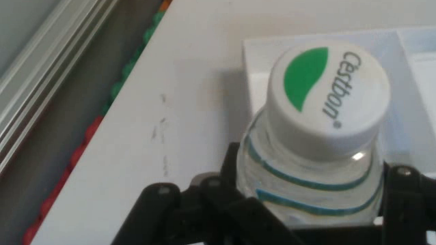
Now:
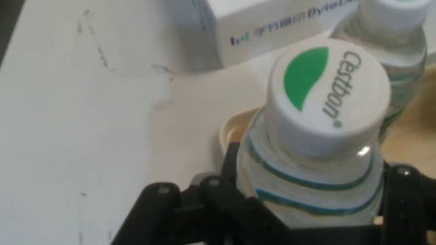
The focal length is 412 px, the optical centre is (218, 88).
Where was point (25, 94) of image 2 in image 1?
[98, 182]
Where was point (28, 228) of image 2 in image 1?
out of view
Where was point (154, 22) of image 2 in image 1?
[213, 147]
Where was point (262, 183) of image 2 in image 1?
moved
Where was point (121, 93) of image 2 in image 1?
hidden
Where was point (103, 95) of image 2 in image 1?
hidden
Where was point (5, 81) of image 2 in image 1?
[86, 165]
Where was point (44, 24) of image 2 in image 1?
[128, 121]
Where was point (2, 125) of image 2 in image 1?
[74, 205]
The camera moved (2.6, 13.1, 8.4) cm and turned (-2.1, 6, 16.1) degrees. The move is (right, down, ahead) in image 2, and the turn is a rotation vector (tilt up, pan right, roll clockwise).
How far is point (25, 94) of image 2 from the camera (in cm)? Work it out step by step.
Same point in image 1: (98, 182)
Lens distortion: small
With the camera's turn undone = (98, 182) rotated by (2.1, -6, -16.1) degrees = (81, 206)
Parallax in y = 206 - 94 = 112 px
Pixels from centre = 206 - 88 = 118 px
Depth = (focal length · move down - pixels from centre · move ahead) / parallax = (412 · 13.1 - 118 · 8.4) / 112 = (5397.2 - 991.2) / 112 = 4406 / 112 = 39.3 cm
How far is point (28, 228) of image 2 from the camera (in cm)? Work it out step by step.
Same point in image 1: out of view, so can't triangulate
Estimated depth ≈ 33.7 cm
